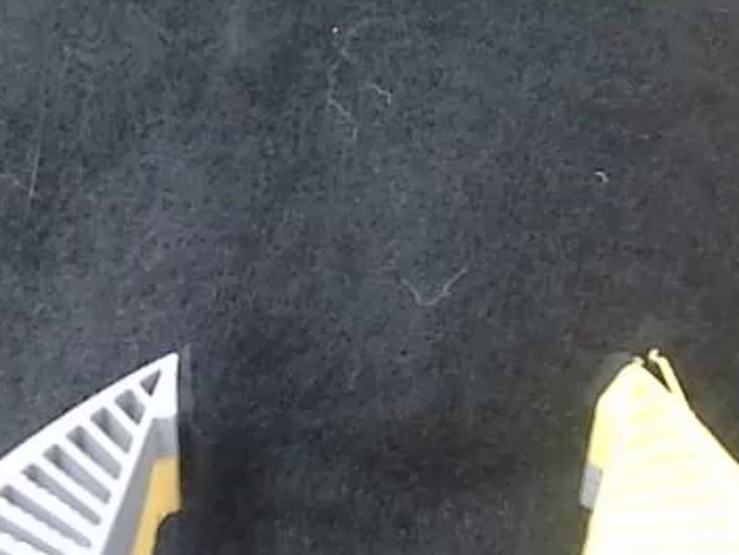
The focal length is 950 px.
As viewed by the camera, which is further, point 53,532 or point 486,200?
point 486,200

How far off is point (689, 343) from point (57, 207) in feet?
0.306

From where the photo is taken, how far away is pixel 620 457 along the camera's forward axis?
11.2cm

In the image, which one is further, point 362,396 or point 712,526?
point 362,396

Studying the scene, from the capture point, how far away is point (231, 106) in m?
0.138

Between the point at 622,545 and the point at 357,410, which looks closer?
the point at 622,545

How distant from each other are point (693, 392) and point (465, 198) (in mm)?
42

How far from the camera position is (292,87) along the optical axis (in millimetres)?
140

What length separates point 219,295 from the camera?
0.136m

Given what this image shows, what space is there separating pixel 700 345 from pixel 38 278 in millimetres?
96

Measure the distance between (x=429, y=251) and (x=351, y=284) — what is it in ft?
0.041

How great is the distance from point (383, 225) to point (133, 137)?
39 millimetres

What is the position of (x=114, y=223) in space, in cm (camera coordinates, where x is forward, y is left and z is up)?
(13.5, 3.7, 0.8)

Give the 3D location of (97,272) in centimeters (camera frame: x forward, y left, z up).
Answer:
(13.4, 3.9, 0.1)

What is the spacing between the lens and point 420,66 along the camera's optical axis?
0.143 metres

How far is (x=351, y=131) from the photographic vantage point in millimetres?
141

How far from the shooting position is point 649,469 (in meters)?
0.109

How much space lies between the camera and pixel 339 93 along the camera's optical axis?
0.462 feet

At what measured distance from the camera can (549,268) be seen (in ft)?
0.472

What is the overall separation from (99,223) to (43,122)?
0.056 feet

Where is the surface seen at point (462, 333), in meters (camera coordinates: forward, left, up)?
(0.141, -0.013, -0.008)
